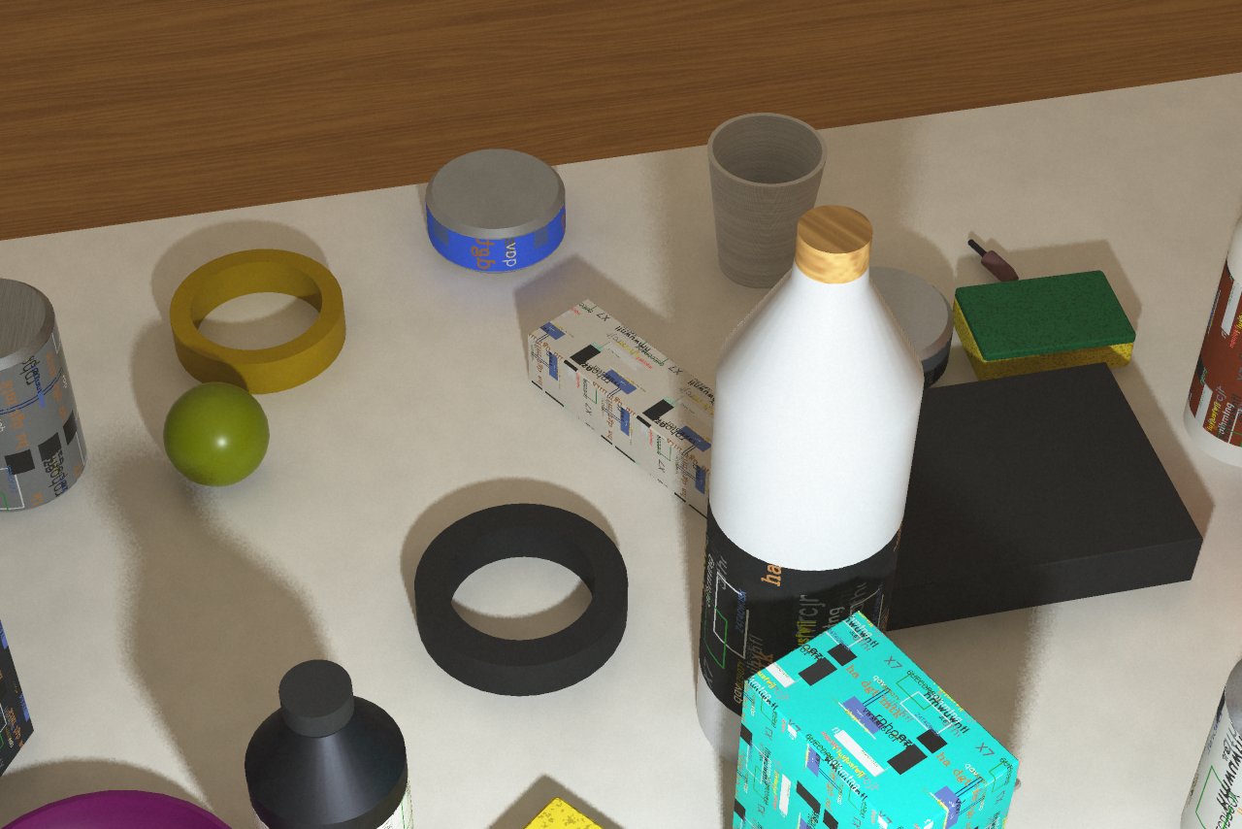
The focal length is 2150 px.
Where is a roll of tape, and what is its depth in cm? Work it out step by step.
Pixel: (249, 280)
Endpoints: (172, 332), (344, 311)
Size in the image = sqrt((344 - 172)**2 + (332 - 311)**2) = 173 px
True size ~ 9.8 cm
Depth = focal length * true size / size in the image = 2150 * 9.8 / 173 = 121.8 cm
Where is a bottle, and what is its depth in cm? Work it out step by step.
Pixel: (327, 758)
Endpoints: (248, 744), (404, 744)
Size in the image = 404 - 248 = 156 px
True size ~ 6.5 cm
Depth = focal length * true size / size in the image = 2150 * 6.5 / 156 = 89.6 cm
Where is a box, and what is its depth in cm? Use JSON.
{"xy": [1033, 500], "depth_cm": 112.7}
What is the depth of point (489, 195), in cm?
129.8
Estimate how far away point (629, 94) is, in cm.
245.0
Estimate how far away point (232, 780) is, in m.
1.037
